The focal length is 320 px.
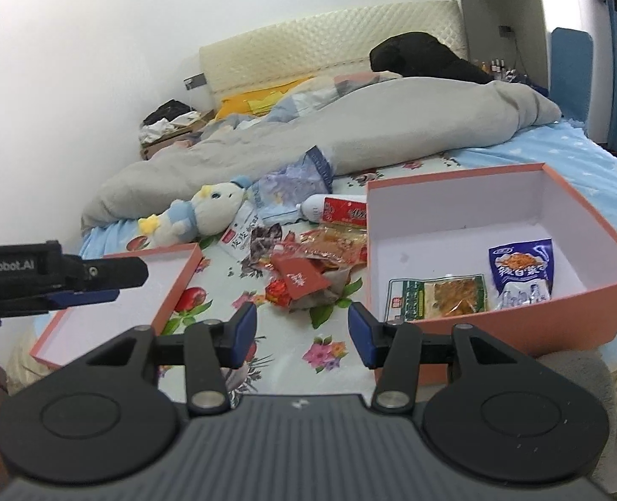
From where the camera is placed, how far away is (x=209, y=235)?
681 millimetres

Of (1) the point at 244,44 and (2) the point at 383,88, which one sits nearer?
(2) the point at 383,88

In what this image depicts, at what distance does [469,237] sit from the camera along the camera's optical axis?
50.3 cm

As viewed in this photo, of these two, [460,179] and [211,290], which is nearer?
[460,179]

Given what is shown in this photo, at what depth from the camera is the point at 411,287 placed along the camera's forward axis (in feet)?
1.469

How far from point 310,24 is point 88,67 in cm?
141.6

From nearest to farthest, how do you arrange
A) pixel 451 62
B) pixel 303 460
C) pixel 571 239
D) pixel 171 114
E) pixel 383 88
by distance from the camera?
pixel 303 460 → pixel 571 239 → pixel 383 88 → pixel 451 62 → pixel 171 114

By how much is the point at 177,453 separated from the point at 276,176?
0.680 metres

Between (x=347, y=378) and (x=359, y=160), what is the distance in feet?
1.862

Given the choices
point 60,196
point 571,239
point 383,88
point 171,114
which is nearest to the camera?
point 571,239

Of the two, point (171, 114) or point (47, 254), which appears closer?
point (47, 254)

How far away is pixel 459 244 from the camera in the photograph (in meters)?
0.497

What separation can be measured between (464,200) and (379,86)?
0.661m

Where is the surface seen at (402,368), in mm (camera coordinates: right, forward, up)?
(22, 70, -28)

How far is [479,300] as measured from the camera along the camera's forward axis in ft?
1.227

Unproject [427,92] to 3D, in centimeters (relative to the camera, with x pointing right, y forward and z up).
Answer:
(39.1, 87.6, 50.6)

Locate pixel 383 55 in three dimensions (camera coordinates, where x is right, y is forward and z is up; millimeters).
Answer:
(344, 1194, 871)

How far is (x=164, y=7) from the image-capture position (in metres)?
1.590

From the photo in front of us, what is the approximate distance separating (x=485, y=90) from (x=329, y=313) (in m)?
0.863

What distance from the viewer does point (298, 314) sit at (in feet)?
1.524

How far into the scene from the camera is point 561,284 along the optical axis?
0.358m

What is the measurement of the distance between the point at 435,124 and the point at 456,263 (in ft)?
1.515

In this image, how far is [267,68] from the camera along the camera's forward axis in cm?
181.8
